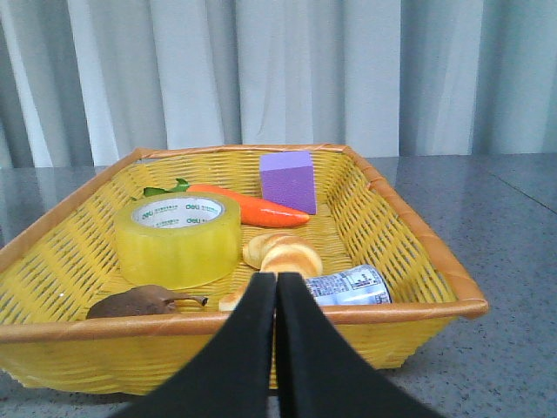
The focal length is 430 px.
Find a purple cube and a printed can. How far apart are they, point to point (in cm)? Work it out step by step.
Purple cube: pixel (289, 180), depth ≈ 46.8 cm
Printed can: pixel (352, 286), depth ≈ 26.1 cm
Offset across the image ≈ 8.0 cm
Depth offset = 46.8 - 26.1 = 20.7 cm
Total distance = √(offset across the image² + depth offset²) = √(8.0² + 20.7²) = 22.2 cm
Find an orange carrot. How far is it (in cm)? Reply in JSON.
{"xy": [252, 206], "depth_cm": 45.8}
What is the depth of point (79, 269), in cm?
33.7
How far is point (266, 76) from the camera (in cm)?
69.3
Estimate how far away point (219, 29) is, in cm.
68.8
